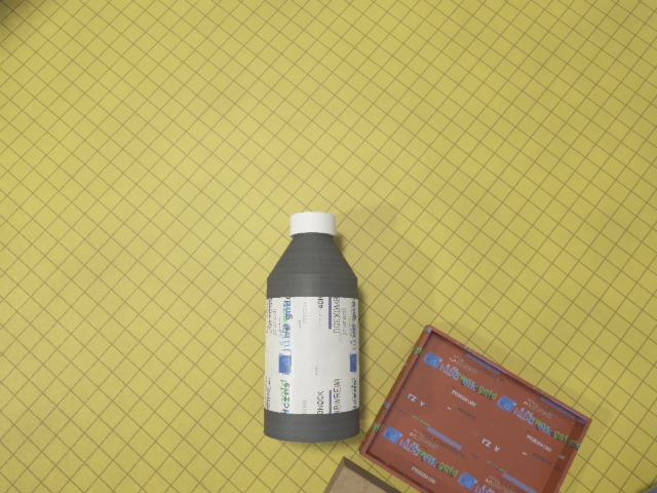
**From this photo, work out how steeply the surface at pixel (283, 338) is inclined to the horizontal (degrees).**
32°.

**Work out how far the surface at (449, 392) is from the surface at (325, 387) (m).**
0.100 meters.

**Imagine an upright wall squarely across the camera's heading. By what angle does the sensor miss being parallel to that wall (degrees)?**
80°.

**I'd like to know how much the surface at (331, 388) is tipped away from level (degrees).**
24°.

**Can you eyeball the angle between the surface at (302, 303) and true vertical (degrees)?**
81°.

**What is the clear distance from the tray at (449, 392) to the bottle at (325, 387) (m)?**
0.012 meters.

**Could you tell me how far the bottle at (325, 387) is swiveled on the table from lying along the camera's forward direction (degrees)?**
1°.

